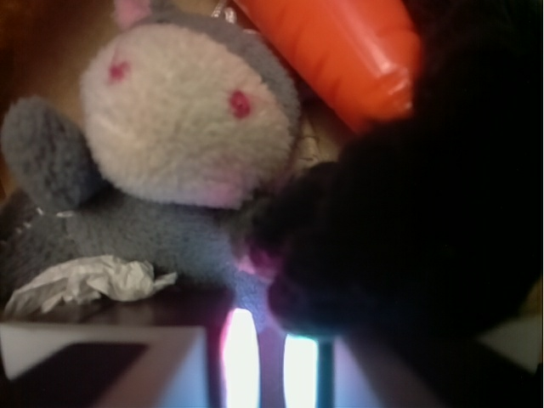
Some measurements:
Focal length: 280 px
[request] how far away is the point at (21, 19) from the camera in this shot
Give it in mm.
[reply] Seen from the camera, the point at (21, 19) lies at a depth of 80 millimetres.
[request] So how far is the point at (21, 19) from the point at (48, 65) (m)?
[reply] distance from the point at (21, 19) to the point at (48, 65) is roughly 0.025 metres
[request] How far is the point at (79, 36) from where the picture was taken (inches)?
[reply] The camera sees the point at (79, 36) at a depth of 2.9 inches.
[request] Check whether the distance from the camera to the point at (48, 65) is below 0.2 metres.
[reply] Yes
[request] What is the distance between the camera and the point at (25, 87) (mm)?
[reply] The distance from the camera to the point at (25, 87) is 80 millimetres.
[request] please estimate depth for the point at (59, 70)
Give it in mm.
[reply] In camera coordinates, the point at (59, 70) has a depth of 75 millimetres.
